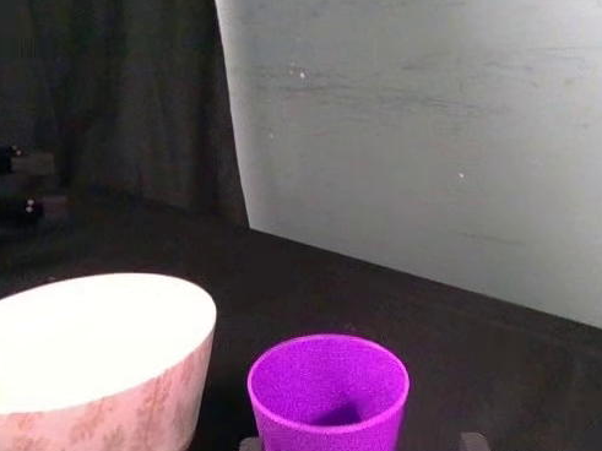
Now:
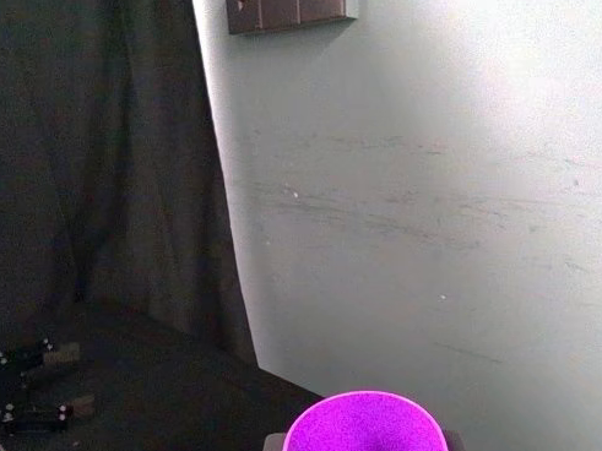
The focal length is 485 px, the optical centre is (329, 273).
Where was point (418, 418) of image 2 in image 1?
moved
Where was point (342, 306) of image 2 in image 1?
[350, 199]
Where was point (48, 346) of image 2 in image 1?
[17, 152]
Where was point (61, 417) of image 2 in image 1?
[29, 209]
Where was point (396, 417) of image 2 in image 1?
moved
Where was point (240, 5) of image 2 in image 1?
out of view
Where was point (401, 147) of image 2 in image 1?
[422, 2]
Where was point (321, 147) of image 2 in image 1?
[332, 14]
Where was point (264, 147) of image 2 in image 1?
[268, 23]
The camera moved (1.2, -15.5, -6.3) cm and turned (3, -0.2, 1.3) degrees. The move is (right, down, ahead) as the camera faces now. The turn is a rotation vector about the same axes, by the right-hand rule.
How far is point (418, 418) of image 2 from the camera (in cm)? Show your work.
Match in image 1: it moved, so can't triangulate
Depth by eye ≈ 15.5 cm
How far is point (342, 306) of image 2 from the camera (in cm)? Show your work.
Match in image 1: (350, 199)
Lens distortion: small
Without the rotation = (350, 199) rotated by (-3, 0.2, -1.3) degrees = (350, 224)
Parallax in y = 224 − 306 = -82 px
Pixels from centre = 224 − 273 = -49 px
Depth = (focal length × move down − pixels from centre × move ahead) ÷ parallax = (485 × (-15.5) − (-49) × (-6.3)) ÷ (-82) = (-7517.5 − 308.7) ÷ (-82) = -7826.2 ÷ (-82) = 95.4 cm
